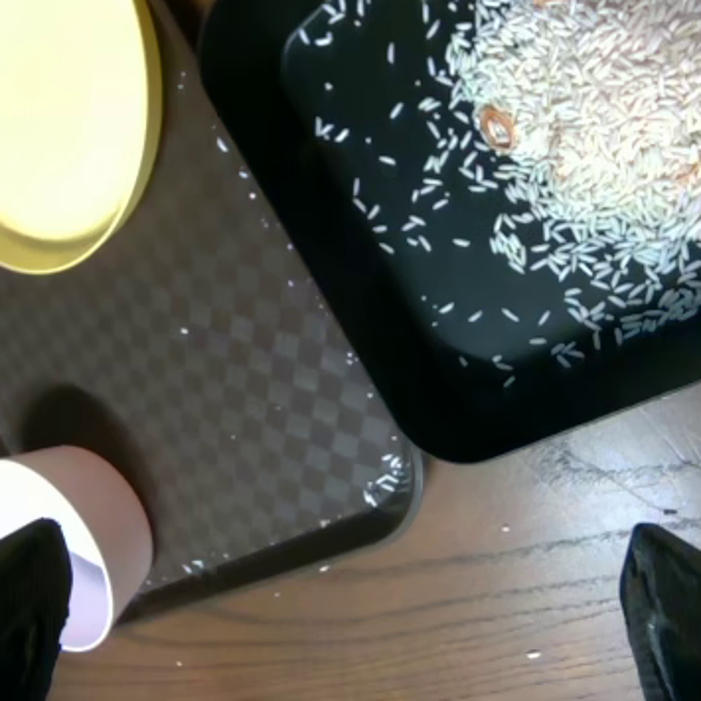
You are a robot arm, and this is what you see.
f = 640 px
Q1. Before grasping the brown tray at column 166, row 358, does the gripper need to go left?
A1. Yes

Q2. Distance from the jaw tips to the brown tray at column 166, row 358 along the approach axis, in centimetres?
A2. 22.4 cm

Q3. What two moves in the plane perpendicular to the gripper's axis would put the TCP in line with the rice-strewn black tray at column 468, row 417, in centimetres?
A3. 5.0 cm right / 5.9 cm down

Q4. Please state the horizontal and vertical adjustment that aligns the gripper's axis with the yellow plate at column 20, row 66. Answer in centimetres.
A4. 16.0 cm left / 6.5 cm up

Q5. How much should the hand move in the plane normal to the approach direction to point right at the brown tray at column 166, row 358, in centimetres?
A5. 8.9 cm left / 7.3 cm down

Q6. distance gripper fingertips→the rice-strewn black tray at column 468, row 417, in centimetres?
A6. 16.3 cm

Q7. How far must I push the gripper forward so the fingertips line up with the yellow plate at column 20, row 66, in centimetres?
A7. 27.4 cm

